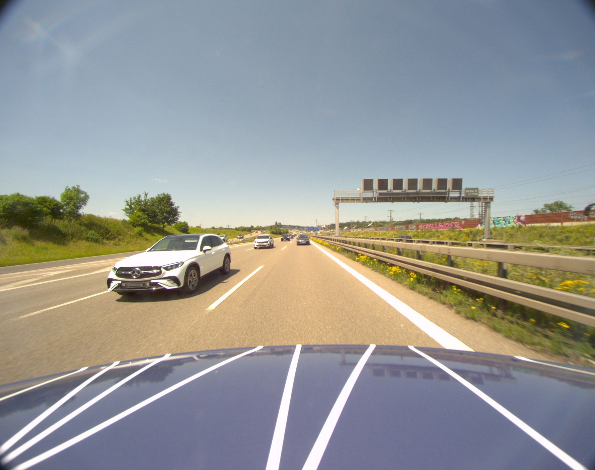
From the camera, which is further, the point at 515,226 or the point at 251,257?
the point at 515,226

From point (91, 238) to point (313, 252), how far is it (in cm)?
2823

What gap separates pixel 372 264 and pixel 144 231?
4100cm

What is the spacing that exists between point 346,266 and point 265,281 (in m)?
4.32

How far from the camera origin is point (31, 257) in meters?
18.8

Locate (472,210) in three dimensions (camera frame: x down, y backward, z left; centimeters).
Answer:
(-664, -5919, -4779)

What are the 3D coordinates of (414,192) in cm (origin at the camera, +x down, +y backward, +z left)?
(-541, -2792, -1498)

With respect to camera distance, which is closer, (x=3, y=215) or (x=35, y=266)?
(x=35, y=266)

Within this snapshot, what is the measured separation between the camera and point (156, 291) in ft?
17.2

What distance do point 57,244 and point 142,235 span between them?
1430cm

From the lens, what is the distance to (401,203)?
2856cm

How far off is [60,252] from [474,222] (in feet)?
218

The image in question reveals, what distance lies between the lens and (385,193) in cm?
2811

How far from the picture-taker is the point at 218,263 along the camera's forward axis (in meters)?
7.82

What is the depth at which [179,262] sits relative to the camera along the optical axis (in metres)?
5.77

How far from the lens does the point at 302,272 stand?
9.56 m

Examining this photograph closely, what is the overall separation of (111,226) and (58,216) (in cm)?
566

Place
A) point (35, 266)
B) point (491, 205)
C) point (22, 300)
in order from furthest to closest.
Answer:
point (491, 205), point (35, 266), point (22, 300)

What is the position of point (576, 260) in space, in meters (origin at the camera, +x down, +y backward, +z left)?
(0.52, -4.37, -5.66)

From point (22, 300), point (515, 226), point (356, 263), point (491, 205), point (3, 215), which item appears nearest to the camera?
point (22, 300)

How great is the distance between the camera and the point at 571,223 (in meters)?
29.4

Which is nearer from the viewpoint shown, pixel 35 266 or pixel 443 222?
pixel 35 266

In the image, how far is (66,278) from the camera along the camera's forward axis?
32.1 ft
